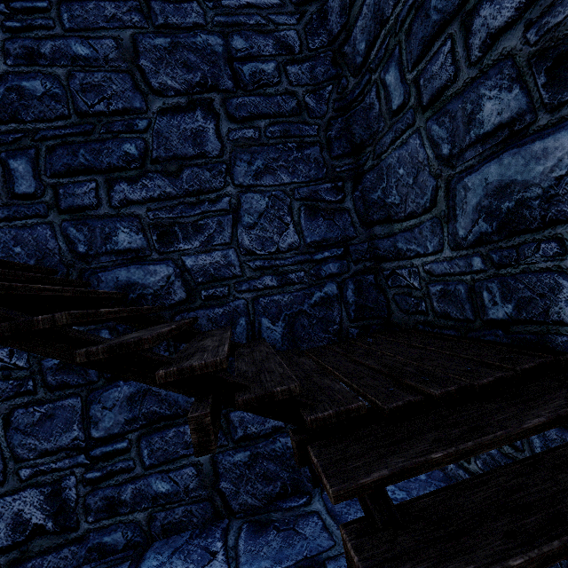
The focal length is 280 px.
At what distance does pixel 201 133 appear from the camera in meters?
3.48

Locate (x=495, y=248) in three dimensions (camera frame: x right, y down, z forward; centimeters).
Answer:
(159, -27, 213)

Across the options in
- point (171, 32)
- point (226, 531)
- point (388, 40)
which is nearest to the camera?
point (388, 40)

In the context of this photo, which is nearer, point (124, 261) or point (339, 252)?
point (124, 261)

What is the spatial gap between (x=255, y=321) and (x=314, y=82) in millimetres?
3239

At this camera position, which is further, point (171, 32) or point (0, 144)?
point (171, 32)

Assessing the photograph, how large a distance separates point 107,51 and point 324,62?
2649 mm

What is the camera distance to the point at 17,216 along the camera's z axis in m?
3.09

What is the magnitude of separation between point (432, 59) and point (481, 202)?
1.29 meters

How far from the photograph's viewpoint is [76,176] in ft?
10.6

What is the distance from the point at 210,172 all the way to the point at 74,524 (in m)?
4.16

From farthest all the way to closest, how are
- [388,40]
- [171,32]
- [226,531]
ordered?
1. [171,32]
2. [226,531]
3. [388,40]

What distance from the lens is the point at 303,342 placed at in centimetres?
355

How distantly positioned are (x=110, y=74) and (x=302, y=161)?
2.47 m

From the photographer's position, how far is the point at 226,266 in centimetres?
344

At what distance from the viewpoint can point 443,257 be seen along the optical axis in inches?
105

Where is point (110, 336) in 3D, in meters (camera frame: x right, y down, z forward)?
(-1.94, 0.59, 3.18)

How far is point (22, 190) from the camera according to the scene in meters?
3.12

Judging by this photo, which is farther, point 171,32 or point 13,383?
point 171,32

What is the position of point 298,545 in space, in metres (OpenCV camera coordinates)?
(0.14, 2.53, 2.75)

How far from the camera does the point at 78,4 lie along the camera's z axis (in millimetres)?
3332

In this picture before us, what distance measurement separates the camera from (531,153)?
1.78m

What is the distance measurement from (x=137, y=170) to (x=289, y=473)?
13.2 feet
